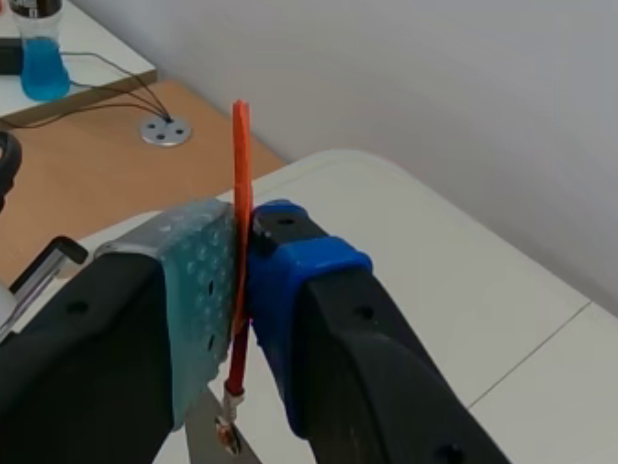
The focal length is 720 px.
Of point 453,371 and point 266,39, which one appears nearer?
point 453,371

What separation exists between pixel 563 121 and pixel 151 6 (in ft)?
2.305

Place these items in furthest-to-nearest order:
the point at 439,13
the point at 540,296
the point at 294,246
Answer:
the point at 439,13 > the point at 540,296 > the point at 294,246

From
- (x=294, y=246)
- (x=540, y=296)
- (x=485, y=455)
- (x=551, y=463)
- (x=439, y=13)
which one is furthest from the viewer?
(x=439, y=13)

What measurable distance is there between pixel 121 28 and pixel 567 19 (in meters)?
0.814

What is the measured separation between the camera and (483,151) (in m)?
0.772

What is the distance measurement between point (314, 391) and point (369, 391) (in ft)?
0.081

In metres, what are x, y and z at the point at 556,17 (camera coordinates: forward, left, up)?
(0.646, -0.226, 0.196)

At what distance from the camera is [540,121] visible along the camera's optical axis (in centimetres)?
70.7

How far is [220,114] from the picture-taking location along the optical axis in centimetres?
109.6

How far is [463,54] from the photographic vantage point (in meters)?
0.736

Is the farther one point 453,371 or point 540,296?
point 540,296

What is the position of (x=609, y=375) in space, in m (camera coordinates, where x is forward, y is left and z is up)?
(0.528, -0.222, -0.105)

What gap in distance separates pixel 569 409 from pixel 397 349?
1.532ft

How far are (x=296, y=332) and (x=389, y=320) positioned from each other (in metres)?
0.019

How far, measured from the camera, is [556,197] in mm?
729

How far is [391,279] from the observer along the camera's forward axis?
1.885 feet

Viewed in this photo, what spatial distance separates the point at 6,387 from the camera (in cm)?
7.2

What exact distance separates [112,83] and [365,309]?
1083 mm

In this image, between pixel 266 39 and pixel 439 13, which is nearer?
pixel 439 13

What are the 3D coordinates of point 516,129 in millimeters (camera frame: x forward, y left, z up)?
(730, -212, 105)

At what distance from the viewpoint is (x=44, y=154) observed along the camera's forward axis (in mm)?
977

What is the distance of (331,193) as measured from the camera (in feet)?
2.102
